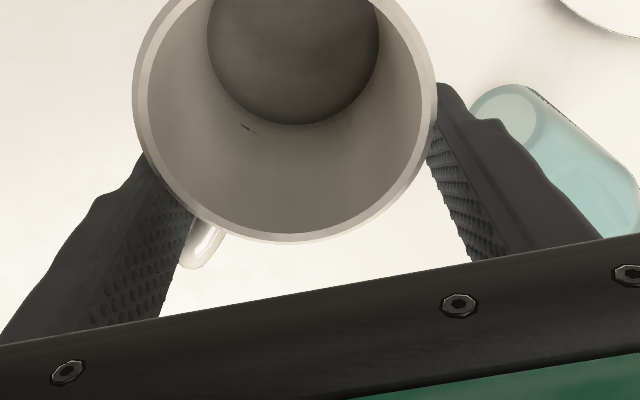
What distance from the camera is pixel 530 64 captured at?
38.8 cm

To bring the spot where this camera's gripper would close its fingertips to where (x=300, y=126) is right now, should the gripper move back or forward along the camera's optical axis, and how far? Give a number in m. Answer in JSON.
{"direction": "forward", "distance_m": 0.052}

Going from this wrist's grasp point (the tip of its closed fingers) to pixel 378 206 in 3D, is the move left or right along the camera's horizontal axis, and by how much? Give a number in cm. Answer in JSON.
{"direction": "right", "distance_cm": 2.2}

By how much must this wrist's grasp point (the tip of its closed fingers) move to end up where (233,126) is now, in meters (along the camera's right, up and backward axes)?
(-0.027, 0.010, -0.030)

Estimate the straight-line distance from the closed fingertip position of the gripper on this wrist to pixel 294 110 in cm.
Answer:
5.4

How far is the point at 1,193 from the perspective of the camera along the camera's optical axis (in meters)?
0.43

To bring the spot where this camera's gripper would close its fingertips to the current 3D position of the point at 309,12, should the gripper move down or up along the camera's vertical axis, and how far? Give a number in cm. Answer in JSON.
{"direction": "up", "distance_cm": 5.4}

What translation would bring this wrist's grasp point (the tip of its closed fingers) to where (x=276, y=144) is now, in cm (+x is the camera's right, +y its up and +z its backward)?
(-1.1, 0.4, -3.5)

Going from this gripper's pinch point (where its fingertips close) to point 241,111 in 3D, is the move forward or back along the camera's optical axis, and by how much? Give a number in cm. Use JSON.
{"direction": "forward", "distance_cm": 4.6}

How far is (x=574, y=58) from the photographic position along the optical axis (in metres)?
0.39

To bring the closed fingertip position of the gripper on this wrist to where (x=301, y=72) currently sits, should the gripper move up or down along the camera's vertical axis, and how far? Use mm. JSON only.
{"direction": "up", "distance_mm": 34}

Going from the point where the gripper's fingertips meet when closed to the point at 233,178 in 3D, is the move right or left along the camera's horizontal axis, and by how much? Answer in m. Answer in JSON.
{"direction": "left", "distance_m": 0.023}

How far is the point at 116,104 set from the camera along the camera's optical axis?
0.40 meters

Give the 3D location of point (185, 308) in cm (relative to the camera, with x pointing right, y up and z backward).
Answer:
(-11.5, -9.3, -48.2)

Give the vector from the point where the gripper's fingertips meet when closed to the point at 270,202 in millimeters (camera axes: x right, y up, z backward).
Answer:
(-10, -19, 5)

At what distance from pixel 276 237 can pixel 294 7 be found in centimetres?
9.9

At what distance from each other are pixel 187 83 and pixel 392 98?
0.07 metres

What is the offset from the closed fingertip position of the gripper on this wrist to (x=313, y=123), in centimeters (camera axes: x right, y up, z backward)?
(0.3, 1.4, -5.3)

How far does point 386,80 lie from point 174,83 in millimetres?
75

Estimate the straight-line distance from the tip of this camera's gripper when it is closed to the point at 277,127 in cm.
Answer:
5.2
